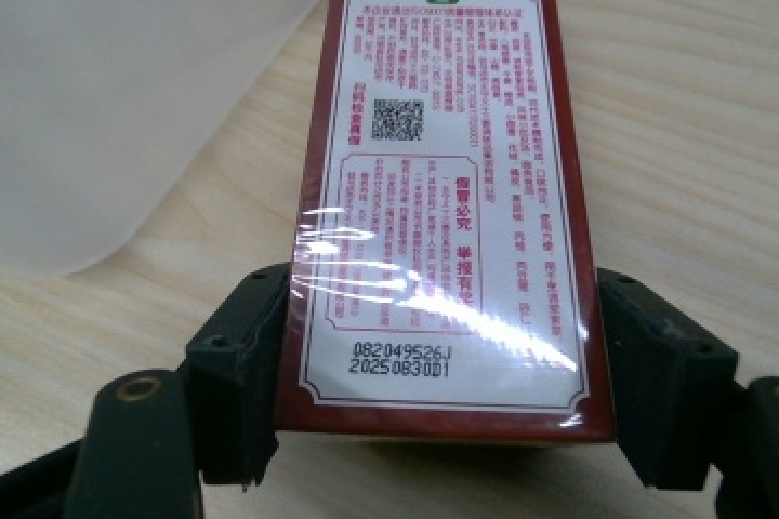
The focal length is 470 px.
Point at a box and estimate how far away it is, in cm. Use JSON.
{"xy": [444, 331], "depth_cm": 7.7}
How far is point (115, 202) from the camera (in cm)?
12.8
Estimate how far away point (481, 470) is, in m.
0.103
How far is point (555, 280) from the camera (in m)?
0.079
